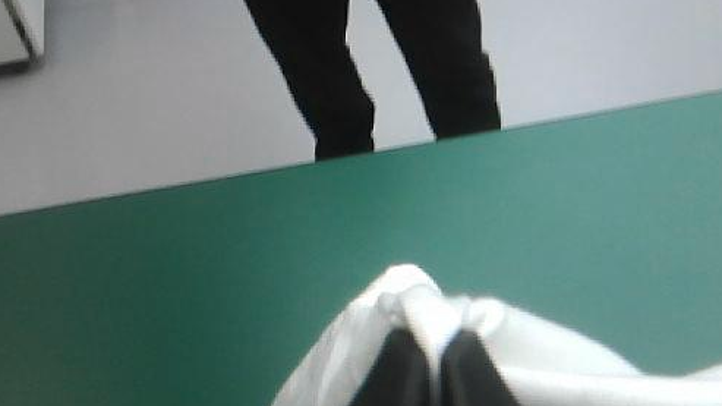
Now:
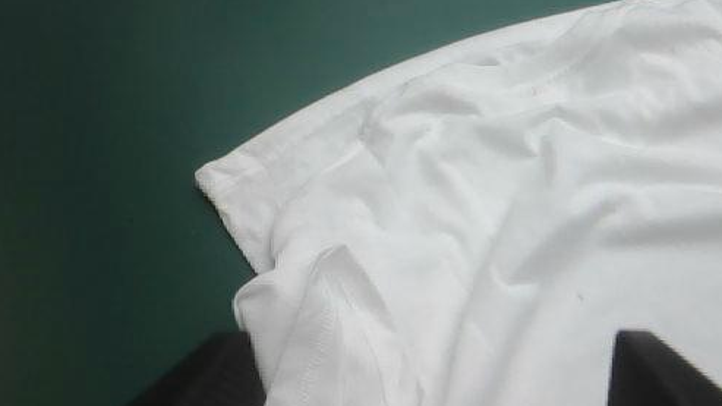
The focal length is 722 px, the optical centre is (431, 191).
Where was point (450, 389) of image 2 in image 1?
out of view
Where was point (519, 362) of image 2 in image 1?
out of view
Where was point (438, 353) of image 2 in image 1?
out of view
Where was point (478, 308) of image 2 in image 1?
out of view
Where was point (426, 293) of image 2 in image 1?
out of view
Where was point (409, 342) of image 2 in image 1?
out of view
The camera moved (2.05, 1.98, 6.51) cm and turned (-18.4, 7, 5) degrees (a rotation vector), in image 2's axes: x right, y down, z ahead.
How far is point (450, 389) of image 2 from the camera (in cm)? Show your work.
Match in image 1: out of view, so can't triangulate
Depth: about 40.2 cm
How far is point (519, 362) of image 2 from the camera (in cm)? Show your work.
Match in image 1: out of view, so can't triangulate
Depth: about 41.5 cm
